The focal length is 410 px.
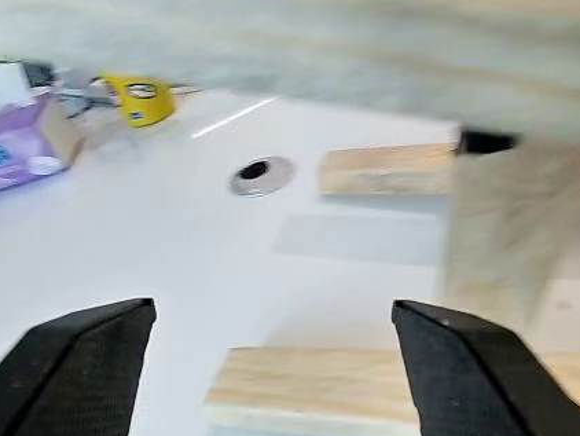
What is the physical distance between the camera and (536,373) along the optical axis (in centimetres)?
6.0

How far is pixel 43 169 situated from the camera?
0.485m

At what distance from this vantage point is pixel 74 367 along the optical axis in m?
0.061

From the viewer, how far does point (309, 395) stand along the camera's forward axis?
17.2 cm

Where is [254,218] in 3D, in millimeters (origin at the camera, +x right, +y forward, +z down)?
(-27, 324, 0)

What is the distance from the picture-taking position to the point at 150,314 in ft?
0.303

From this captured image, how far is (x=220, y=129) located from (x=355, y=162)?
223 millimetres

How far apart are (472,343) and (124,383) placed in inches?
2.54

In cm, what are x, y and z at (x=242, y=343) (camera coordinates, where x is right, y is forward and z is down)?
(-2.7, 22.5, 7.0)

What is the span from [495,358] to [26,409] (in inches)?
2.66

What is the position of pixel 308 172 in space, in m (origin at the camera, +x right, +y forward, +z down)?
(0.015, 0.358, -0.037)

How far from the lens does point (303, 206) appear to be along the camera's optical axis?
32.0cm

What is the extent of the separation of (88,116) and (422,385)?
26.27 inches

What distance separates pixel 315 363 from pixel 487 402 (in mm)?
131

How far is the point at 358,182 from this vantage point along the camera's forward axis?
0.969ft

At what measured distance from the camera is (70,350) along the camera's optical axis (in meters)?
0.061

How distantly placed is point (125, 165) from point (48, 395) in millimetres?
448

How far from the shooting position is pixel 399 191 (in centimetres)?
28.6
